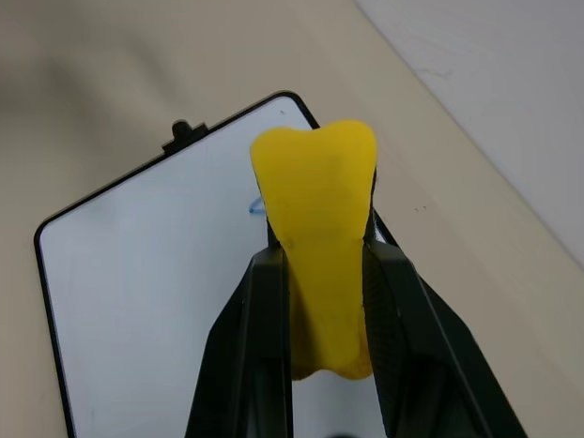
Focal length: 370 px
- viewer distance to point (42, 338) (cm): 21.6
- sensor-to-point (112, 208) distance (cm): 24.3
- farther from camera (point (64, 403) vs point (342, 268)): point (64, 403)
- point (350, 179) camera distance (cm): 9.6
- point (245, 313) camera distance (cm): 6.8
